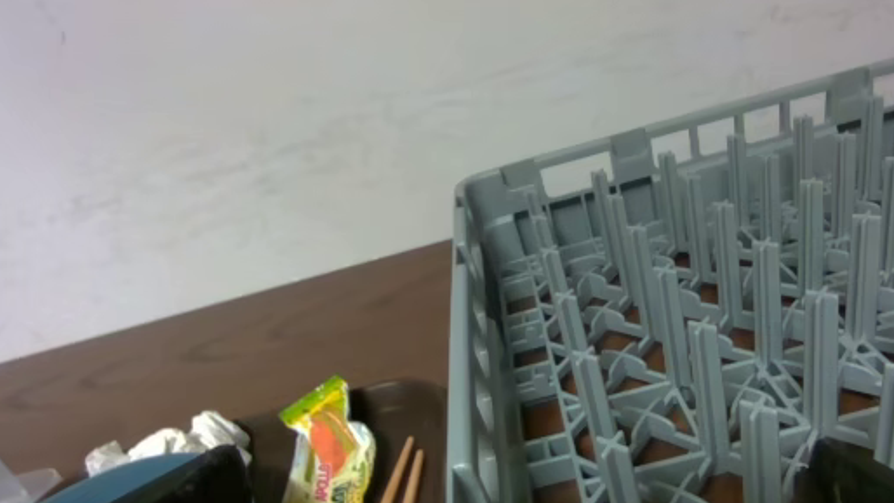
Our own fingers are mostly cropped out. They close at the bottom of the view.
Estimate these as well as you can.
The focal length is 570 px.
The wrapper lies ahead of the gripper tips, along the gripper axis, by 18.8 cm.
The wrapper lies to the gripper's left.
